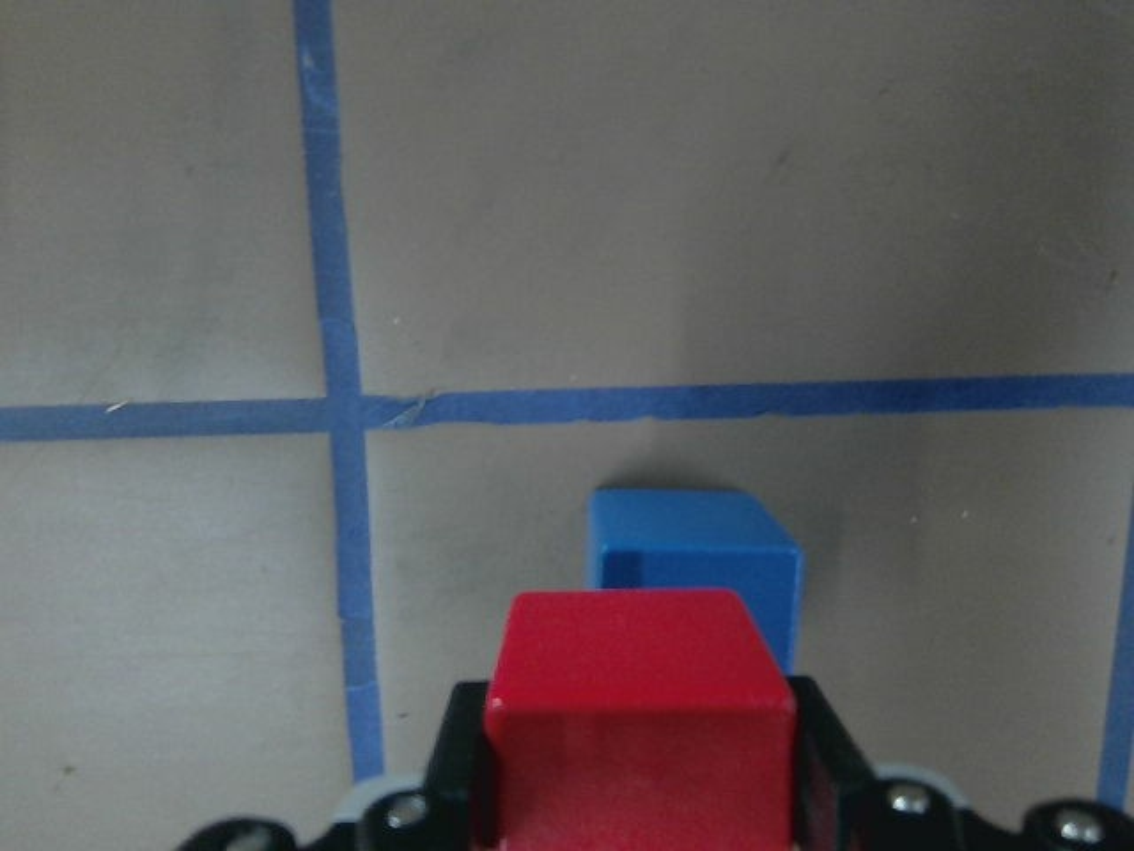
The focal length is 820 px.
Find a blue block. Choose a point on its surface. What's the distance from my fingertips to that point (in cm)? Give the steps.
Where the fingertips would meet: at (631, 722), depth ≈ 16.0 cm
Blue block: at (697, 548), depth ≈ 19.5 cm
Forward = object depth - fingertip depth = 19.5 - 16.0 = 3.5 cm
Right of the fingertips ≈ 1.8 cm
Down from the fingertips ≈ -2.9 cm
Distance = √(forward² + right² + down²) = √(3.5² + 1.8² + (-2.9)²) = 4.9 cm
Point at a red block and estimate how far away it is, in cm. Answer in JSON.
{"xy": [638, 710], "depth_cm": 13.7}
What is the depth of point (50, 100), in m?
0.217
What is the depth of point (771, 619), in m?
0.197
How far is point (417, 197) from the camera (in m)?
0.224
